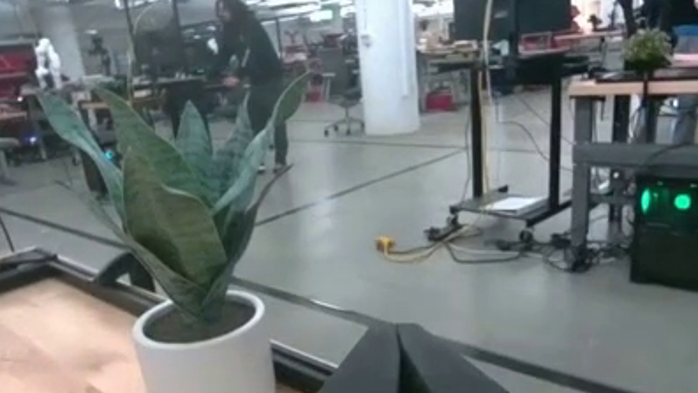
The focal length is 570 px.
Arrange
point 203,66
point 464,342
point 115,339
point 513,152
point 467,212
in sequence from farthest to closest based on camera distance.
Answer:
point 203,66, point 513,152, point 467,212, point 464,342, point 115,339

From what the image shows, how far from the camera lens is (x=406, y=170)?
16.215ft

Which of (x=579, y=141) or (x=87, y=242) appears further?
(x=87, y=242)

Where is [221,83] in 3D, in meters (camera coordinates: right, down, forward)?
(-1.111, -0.967, 5.031)

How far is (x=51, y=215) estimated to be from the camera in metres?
4.48

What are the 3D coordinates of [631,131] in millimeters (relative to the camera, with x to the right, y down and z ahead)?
(1376, -312, 2828)

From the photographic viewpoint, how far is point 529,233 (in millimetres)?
3090

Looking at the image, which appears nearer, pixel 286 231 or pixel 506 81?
pixel 506 81

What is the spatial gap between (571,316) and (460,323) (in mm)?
442

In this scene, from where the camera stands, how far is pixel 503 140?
4212 millimetres

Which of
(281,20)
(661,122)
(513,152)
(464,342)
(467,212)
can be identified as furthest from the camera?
(281,20)

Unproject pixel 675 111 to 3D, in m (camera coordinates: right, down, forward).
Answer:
(1.492, -0.382, 2.659)

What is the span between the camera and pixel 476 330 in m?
2.22

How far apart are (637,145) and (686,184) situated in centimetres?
30.4

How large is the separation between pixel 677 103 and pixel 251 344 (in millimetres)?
2785

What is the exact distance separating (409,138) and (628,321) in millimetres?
3946

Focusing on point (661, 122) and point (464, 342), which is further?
point (661, 122)

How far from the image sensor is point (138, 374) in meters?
0.47

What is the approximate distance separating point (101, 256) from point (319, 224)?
1.39 m

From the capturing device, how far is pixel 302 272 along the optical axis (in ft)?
9.87

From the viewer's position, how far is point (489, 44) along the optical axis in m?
3.02

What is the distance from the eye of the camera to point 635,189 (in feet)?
8.24

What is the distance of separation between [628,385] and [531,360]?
0.32m
